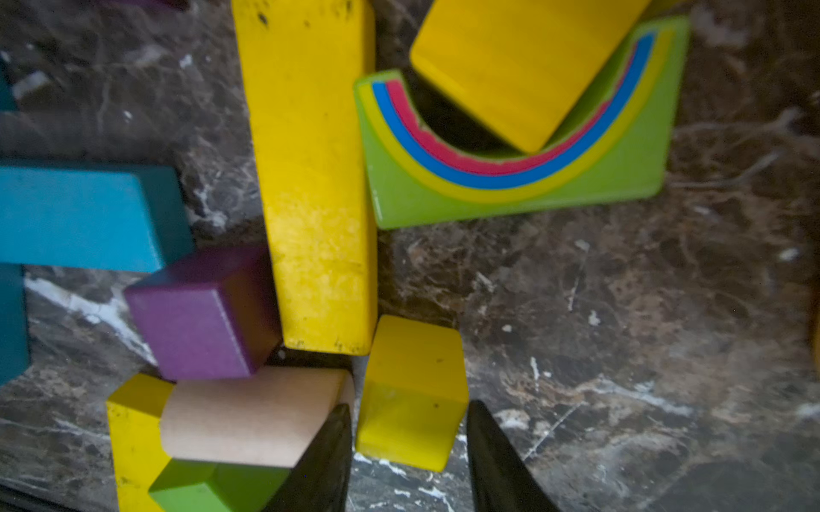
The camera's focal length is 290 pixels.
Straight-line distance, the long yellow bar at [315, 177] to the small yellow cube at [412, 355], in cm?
Around 6 cm, point to point.
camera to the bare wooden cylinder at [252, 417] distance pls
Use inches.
About 4 in from the camera.
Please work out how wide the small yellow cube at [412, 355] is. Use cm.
3 cm wide.
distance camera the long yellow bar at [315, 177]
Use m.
I'd say 0.07 m.
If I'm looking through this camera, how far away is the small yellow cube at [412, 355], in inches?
It's about 4 in away.
